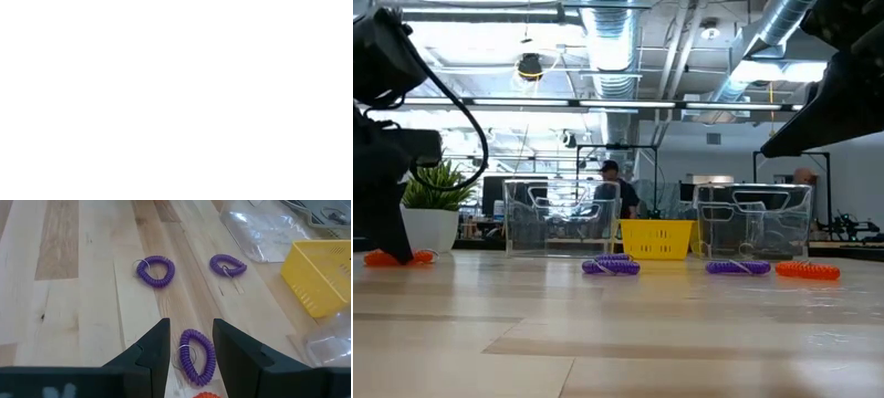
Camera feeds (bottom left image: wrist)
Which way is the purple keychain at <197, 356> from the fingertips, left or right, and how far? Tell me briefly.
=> 1.4 cm right, roughly.
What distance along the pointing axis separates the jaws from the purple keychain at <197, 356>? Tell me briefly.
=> 7.5 cm along the approach axis.
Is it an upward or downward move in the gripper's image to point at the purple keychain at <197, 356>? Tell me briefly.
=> Down, in the camera frame.
